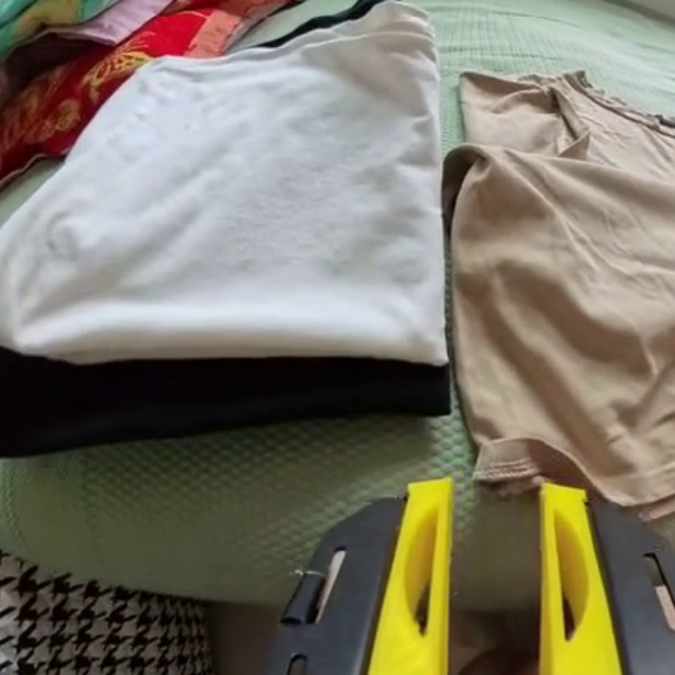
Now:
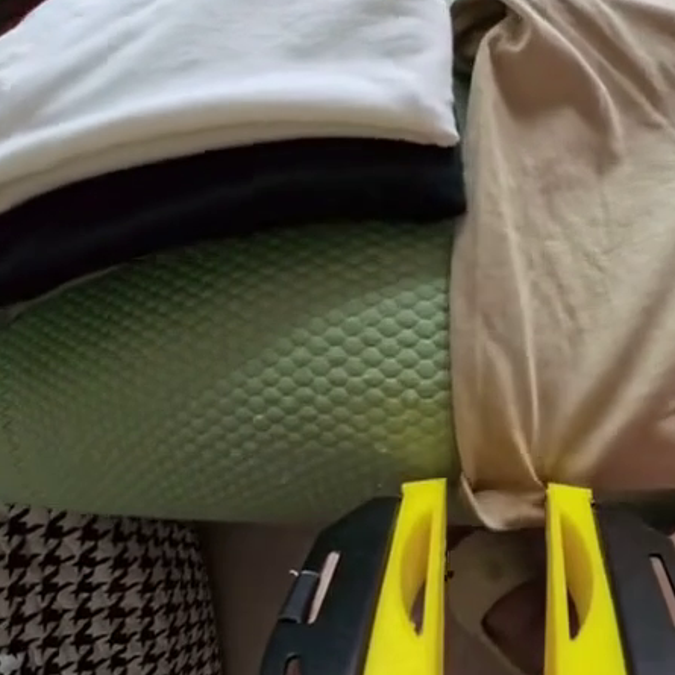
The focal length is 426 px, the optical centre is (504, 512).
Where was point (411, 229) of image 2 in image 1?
[413, 417]
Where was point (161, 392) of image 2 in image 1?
[231, 518]
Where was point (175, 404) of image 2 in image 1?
[241, 528]
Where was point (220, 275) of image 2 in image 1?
[276, 440]
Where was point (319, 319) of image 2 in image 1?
[348, 481]
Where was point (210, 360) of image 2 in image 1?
[270, 501]
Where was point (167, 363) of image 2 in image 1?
[236, 499]
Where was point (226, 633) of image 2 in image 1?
out of view
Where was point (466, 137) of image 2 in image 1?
[449, 352]
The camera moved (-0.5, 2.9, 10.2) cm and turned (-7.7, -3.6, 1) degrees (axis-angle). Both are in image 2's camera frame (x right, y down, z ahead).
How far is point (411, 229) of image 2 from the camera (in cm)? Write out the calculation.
In image 1: (413, 417)
Lens distortion: too large to triangulate
Depth ≈ 16.3 cm
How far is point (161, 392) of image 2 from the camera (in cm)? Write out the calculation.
In image 1: (231, 518)
Lens distortion: too large to triangulate
Depth ≈ 15.7 cm
